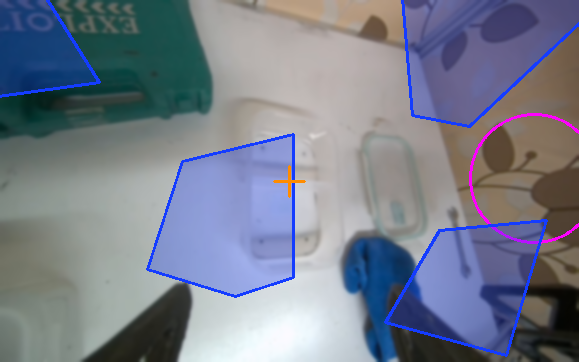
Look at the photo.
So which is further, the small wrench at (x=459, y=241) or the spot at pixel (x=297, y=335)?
the small wrench at (x=459, y=241)
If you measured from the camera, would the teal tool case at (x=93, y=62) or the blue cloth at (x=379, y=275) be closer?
the teal tool case
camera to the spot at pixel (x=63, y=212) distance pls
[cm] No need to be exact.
21 cm
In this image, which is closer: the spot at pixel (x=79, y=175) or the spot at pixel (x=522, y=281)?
the spot at pixel (x=79, y=175)
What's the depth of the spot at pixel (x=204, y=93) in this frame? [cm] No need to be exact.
25 cm
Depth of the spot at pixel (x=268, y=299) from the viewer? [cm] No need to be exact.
28 cm
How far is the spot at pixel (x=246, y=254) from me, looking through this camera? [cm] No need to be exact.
28 cm
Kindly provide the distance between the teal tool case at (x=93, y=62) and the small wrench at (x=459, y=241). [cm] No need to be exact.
70 cm
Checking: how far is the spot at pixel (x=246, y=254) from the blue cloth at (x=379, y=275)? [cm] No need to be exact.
21 cm
